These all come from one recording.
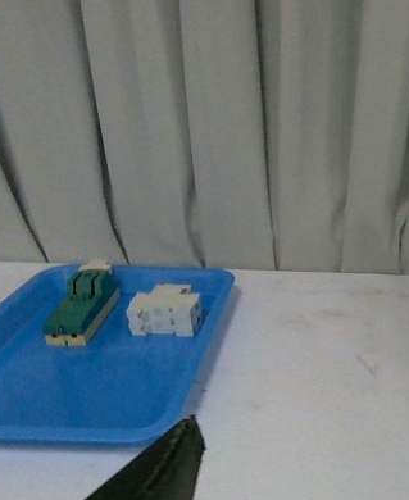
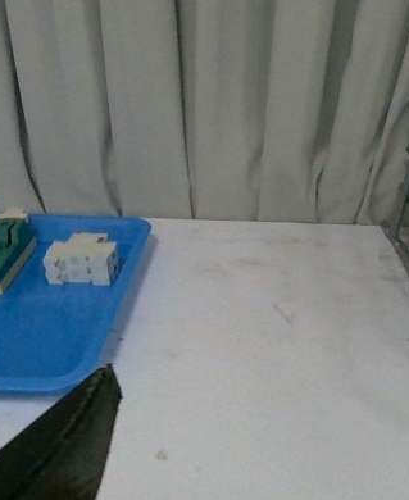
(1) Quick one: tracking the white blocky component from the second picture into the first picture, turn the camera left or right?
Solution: Right.
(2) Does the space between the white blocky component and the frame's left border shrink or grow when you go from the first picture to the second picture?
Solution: Shrink.
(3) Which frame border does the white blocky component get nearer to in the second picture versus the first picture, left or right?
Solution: Left.
